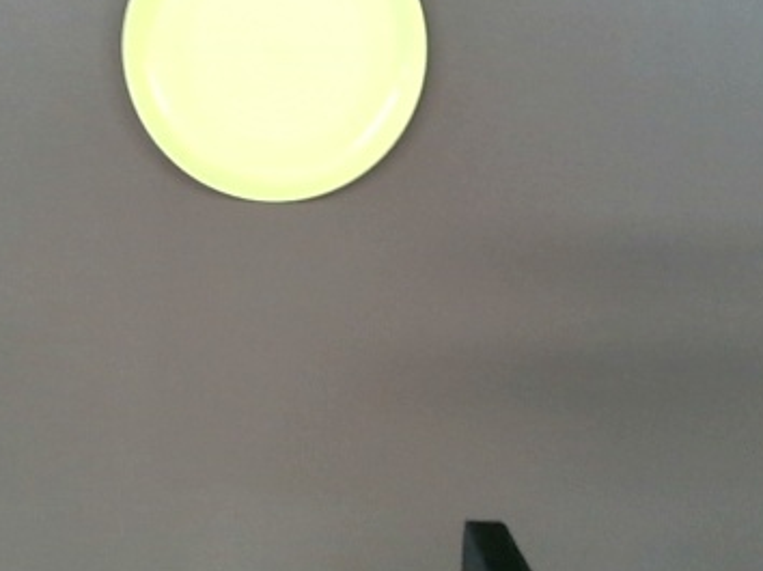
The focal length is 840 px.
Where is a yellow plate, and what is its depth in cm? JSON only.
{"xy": [272, 24], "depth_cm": 51.6}
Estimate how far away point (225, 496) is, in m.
0.594
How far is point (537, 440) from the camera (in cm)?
58.0
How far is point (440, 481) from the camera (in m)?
0.588
